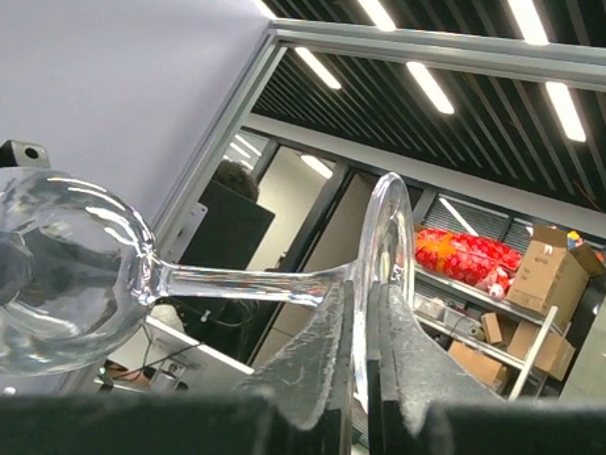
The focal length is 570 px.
Which of the two, pixel (417, 80) or pixel (101, 153), is further from the camera?
Answer: Pixel (417, 80)
What is the distance between the camera and pixel (360, 5)?
Answer: 2.93 m
Need depth of pixel (258, 84) from the camera.
Answer: 0.85 m
Determine whether pixel (296, 180) is positioned farther from the camera than pixel (26, 34). (yes/no)
Answer: Yes
